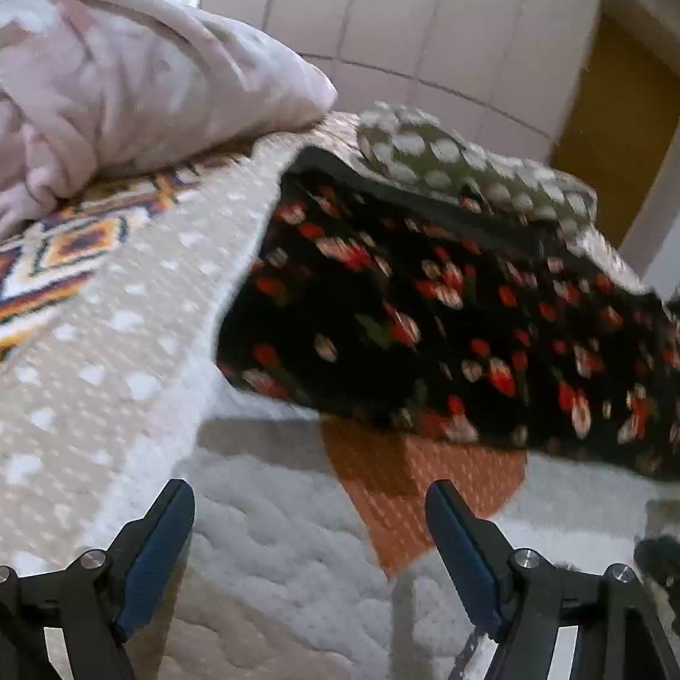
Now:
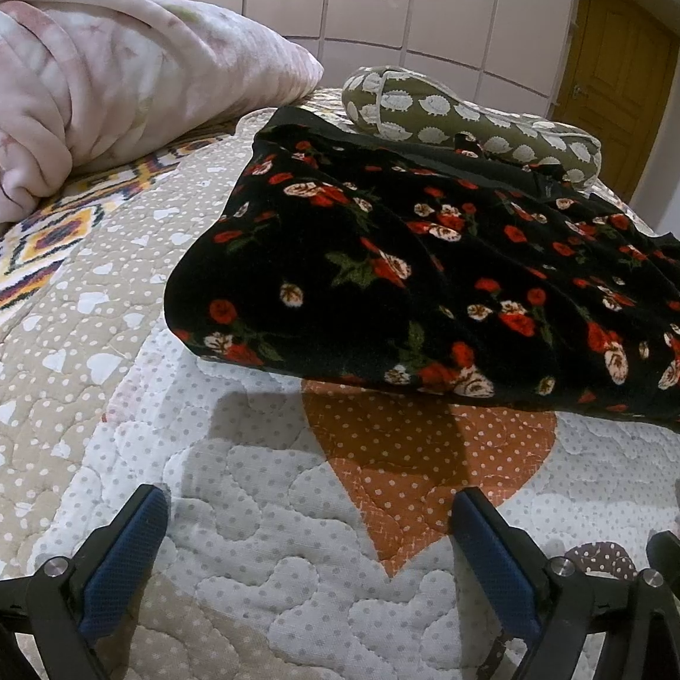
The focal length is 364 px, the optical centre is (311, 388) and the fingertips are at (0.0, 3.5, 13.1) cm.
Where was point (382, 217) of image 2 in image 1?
[398, 281]
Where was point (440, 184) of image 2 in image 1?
[447, 246]
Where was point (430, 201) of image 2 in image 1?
[437, 260]
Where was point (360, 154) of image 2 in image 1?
[377, 205]
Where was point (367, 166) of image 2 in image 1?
[384, 219]
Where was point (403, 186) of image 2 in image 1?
[414, 244]
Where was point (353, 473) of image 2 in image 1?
[361, 495]
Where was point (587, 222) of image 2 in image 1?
[573, 284]
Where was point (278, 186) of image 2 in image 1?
[311, 240]
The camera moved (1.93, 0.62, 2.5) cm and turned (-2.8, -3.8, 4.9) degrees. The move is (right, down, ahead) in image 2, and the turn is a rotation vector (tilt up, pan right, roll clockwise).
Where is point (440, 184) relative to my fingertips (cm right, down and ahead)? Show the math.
Same point in image 1: (447, 246)
Lens distortion: too large to triangulate
Depth ≈ 17.6 cm
Right of the camera ≈ 7.4 cm
Down from the camera ≈ -11.7 cm
Offset = (right, down, depth) - fingertips = (7.4, -11.7, 17.6) - (0.0, 3.5, 13.1) = (7.4, -15.2, 4.5) cm
Between the fingers? no
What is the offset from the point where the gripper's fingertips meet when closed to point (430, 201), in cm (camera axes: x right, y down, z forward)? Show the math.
Same point in image 1: (437, 260)
Lens distortion: too large to triangulate
Depth ≈ 17.1 cm
Right of the camera ≈ 6.5 cm
Down from the camera ≈ -10.1 cm
Offset = (right, down, depth) - fingertips = (6.5, -10.1, 17.1) - (0.0, 3.5, 13.1) = (6.5, -13.6, 4.0) cm
Between the fingers? no
